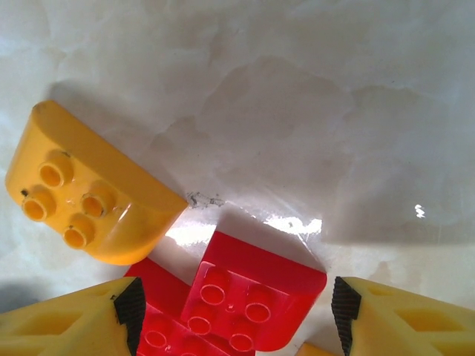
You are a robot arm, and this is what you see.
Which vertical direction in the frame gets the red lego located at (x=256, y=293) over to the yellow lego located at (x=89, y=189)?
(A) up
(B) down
(A)
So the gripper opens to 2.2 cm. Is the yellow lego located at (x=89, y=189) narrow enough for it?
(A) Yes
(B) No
(B)
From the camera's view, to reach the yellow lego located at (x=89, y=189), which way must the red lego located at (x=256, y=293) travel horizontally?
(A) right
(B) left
(B)
